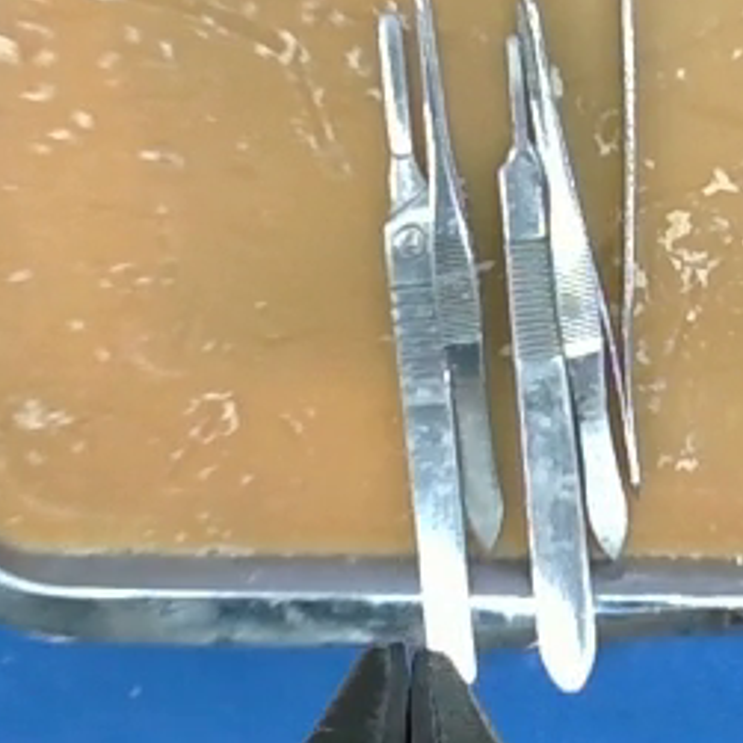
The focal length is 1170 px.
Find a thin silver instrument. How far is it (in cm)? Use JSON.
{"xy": [552, 457], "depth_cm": 22.0}
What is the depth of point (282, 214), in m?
0.212
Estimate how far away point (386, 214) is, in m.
0.211
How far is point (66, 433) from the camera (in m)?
0.231
